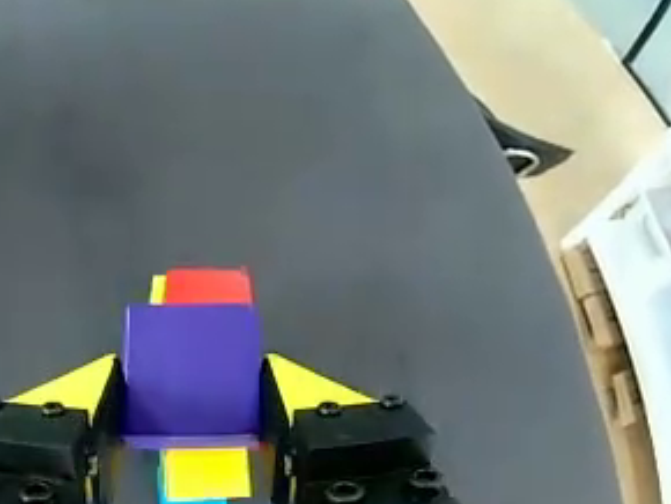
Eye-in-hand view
**Question:** pixel (x=359, y=435) or pixel (x=181, y=260) nearer to camera
**Answer:** pixel (x=359, y=435)

**Question:** From where this photo was taken, how far away is pixel (x=45, y=334) (cm)?
**Answer:** roughly 23.9 cm

**Question:** Estimate the distance from the camera to pixel (x=123, y=172). Answer in cm.
**Answer:** roughly 31.0 cm

**Question:** How far do you reckon pixel (x=595, y=248) is from pixel (x=586, y=299) (cm)?
**Answer:** roughly 16.4 cm

